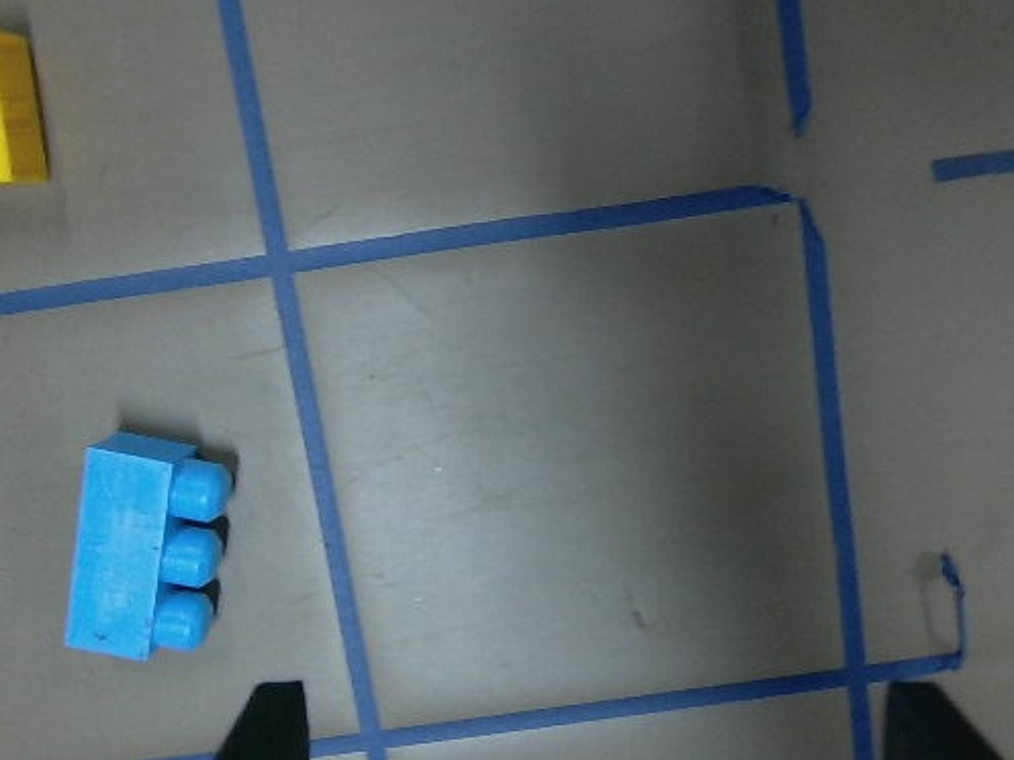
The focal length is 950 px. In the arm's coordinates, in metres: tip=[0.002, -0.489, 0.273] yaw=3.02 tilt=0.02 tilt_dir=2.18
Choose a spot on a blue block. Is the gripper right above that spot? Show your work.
Blue block: at (144, 558)
Where the gripper would land: (551, 402)
Error right in the image ~ -0.182 m
Error up in the image ~ -0.062 m
Image right, in the arm's axes = (cos(yaw), sin(yaw)) = (cos(3.02), sin(3.02)) = (-0.993, 0.121)
Image up, in the arm's axes = (-sin(yaw), cos(yaw)) = (-0.121, -0.993)
Move = error right * image right + error up * image up = -0.182 * (-0.993, 0.121) + (-0.062) * (-0.121, -0.993) = (0.188, 0.040) m
Target = tip + move = (0.002, -0.489) + (0.188, 0.040) = (0.190, -0.449) m
Length of the move = sqrt(0.188**2 + 0.040**2) = 0.192 m
Lined up (within 0.02 m)? 0.192 >= 0.02, so no
